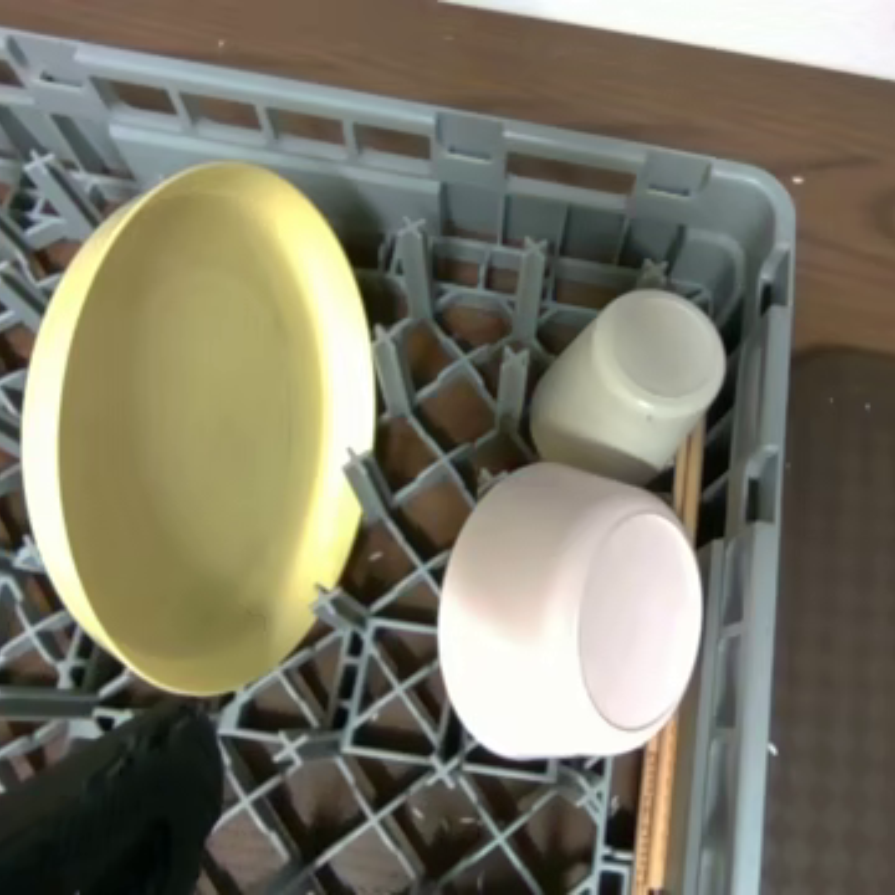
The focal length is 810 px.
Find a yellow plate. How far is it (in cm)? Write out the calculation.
Location: (200, 381)
Endpoints: (198, 167), (198, 694)
Size in pixels = 694 - 167 = 527 px
Actual size ≈ 17.2 cm
Distance = focal length · actual size / size in pixels = 810 · 17.2 / 527 = 26.4 cm
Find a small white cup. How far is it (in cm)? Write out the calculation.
Location: (570, 592)
Endpoints: (569, 468), (569, 754)
Size in pixels = 754 - 468 = 286 px
Actual size ≈ 10.5 cm
Distance = focal length · actual size / size in pixels = 810 · 10.5 / 286 = 29.7 cm
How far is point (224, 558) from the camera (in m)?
0.31
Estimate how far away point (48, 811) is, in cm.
6.6
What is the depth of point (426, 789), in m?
0.36
